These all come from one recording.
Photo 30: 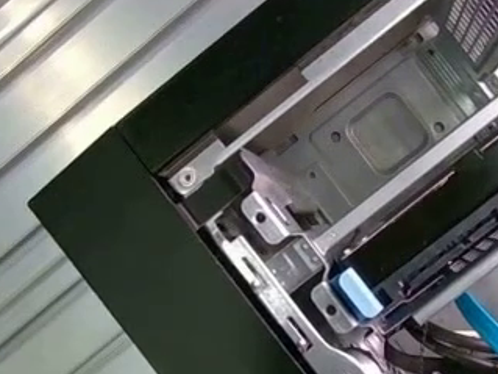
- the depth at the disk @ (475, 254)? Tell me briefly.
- I'd say 19.1 centimetres.
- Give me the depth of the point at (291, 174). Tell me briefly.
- Its depth is about 34.8 centimetres.
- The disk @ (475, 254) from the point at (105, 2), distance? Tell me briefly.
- Roughly 27.6 centimetres in a straight line.
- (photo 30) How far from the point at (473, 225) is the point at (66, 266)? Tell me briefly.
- Straight line: 26.7 centimetres.
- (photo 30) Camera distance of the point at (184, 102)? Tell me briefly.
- The depth is 18.5 centimetres.
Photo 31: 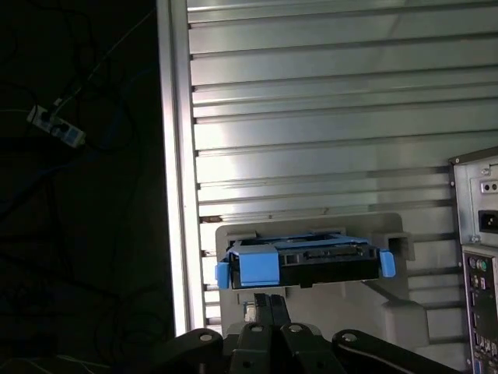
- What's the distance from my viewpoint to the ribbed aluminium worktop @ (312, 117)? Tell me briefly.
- The depth is 36.9 centimetres.
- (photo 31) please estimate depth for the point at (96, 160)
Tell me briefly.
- Roughly 119.5 centimetres.
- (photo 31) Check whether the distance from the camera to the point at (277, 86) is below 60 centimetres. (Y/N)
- Y
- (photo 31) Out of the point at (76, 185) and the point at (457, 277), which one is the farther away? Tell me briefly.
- I think the point at (76, 185).
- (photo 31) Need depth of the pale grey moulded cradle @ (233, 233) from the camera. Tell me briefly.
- Its depth is about 34.5 centimetres.
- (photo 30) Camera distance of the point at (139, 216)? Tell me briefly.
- 18.7 centimetres from the camera.
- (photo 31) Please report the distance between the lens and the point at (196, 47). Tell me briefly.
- 37.5 centimetres from the camera.
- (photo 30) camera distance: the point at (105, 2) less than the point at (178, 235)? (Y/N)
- N
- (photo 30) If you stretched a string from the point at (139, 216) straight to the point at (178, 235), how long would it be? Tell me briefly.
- I'd say 1.3 centimetres.
